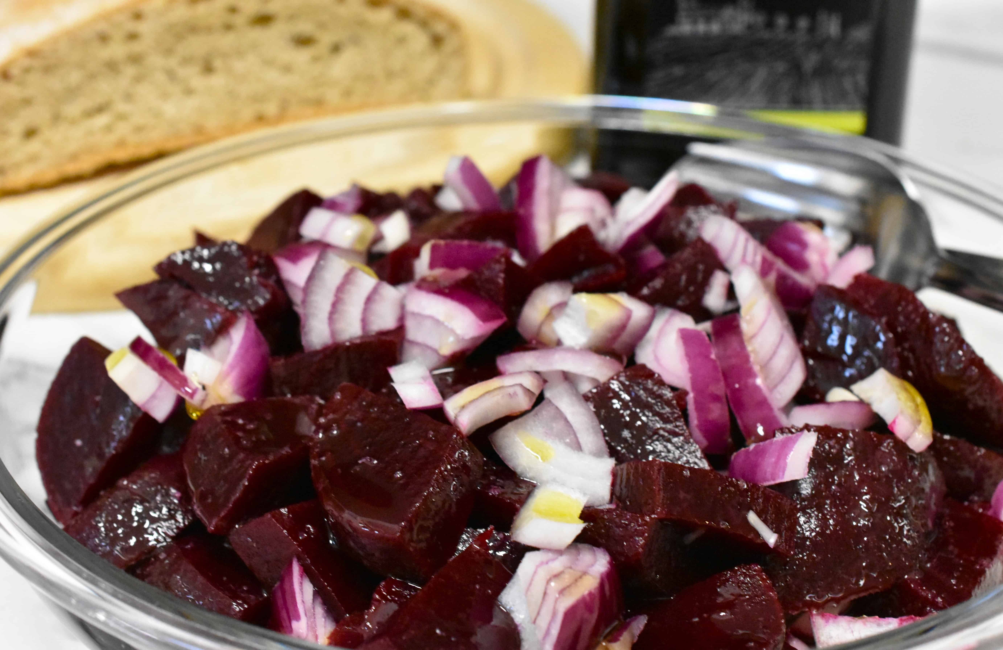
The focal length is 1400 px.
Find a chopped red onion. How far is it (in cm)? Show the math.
Position in the image: (769, 337)
Edges: (742, 265), (790, 398)
Apparent span = sqrt((790 - 742)^2 + (398 - 265)^2) = 141 px
Physical span ≈ 2.7 cm
Depth = focal length * physical span / apparent span = 1400 * 2.7 / 141 = 26.8 cm
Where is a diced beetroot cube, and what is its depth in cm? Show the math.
Position in the image: (392, 483)
Edges: (338, 388), (440, 565)
Apparent span = sqrt((440 - 338)^2 + (565 - 388)^2) = 204 px
Physical span ≈ 3.3 cm
Depth = focal length * physical span / apparent span = 1400 * 3.3 / 204 = 22.6 cm
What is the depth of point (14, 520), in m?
0.22
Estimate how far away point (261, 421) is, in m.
0.24
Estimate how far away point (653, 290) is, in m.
0.28
